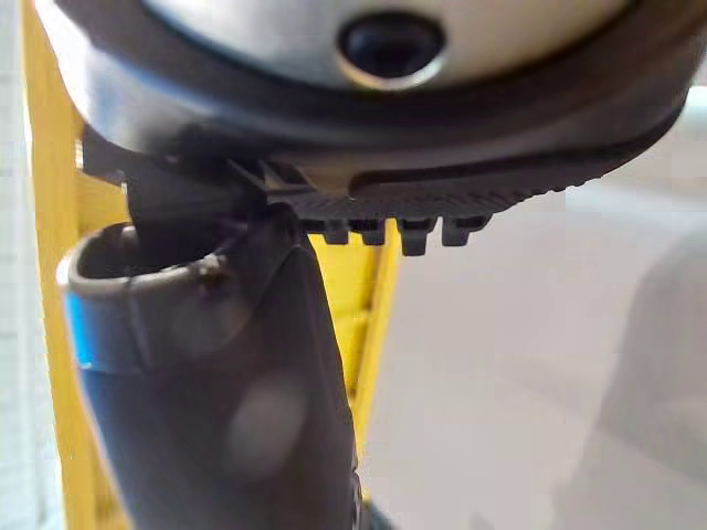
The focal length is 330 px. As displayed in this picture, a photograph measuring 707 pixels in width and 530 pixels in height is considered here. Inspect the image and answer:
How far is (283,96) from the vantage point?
0.163ft

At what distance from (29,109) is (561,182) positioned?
18.0 cm

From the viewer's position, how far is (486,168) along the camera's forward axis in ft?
0.204

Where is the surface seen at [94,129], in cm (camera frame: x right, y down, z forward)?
(-5.0, -2.7, 6.3)

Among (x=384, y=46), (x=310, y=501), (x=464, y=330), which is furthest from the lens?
(x=464, y=330)

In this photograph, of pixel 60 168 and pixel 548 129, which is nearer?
pixel 548 129

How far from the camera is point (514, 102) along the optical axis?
0.168 ft

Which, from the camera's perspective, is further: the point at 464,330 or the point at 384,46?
the point at 464,330

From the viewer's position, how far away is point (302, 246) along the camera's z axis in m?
0.067

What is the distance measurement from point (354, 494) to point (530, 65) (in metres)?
0.099

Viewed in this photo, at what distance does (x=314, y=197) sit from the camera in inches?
2.92

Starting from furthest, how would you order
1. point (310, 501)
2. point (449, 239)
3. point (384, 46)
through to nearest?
point (449, 239) → point (310, 501) → point (384, 46)

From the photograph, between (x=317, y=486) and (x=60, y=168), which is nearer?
(x=317, y=486)

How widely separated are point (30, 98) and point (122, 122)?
11.3cm

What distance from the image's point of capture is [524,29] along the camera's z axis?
0.145 ft

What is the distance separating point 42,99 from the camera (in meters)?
0.120

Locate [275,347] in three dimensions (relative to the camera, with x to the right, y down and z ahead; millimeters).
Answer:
(-15, 14, 59)

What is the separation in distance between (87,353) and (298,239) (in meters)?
0.038

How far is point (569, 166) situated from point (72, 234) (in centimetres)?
17.9

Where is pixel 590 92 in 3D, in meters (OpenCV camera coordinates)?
(0.035, -0.027, 0.050)

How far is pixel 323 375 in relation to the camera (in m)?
0.071

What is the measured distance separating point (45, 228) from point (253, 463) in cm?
14.7

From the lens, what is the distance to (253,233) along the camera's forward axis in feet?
0.186
